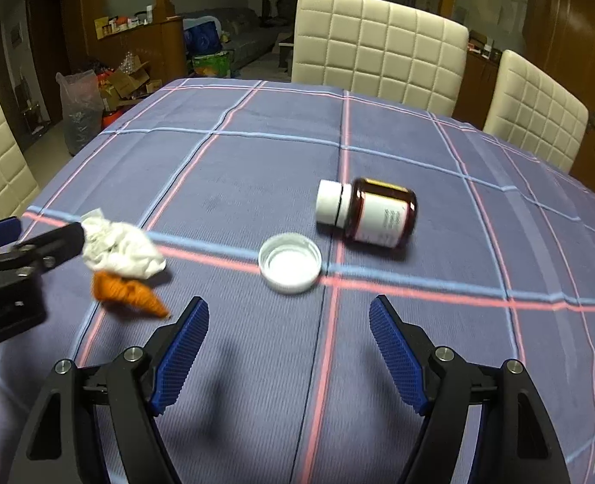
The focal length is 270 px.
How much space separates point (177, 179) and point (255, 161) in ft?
0.253

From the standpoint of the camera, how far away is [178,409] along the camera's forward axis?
0.112m

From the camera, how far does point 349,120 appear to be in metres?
0.323

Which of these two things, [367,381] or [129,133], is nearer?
[367,381]

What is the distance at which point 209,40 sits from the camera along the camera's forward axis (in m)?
1.884

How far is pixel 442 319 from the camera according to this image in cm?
15.7

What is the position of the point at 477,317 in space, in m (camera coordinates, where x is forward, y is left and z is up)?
(0.158, -0.134, -0.056)

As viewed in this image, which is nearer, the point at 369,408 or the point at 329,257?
the point at 369,408

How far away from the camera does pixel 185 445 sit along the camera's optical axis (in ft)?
0.326

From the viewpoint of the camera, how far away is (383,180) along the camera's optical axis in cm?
24.5

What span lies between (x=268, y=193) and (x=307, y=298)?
9.9 cm

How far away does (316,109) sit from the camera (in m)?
0.338

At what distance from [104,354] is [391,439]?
17.5 centimetres

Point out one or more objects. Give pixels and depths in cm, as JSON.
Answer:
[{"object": "loose white cap", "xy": [290, 263], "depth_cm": 16.9}, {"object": "tissue", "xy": [122, 248], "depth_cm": 14.2}, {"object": "brown pill bottle", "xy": [370, 213], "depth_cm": 16.3}]

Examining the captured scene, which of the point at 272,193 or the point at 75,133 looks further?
the point at 75,133

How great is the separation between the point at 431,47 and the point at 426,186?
42.8 centimetres

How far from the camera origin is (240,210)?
8.08 inches

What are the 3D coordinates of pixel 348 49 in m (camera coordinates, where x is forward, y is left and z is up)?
(0.450, -0.113, 0.409)
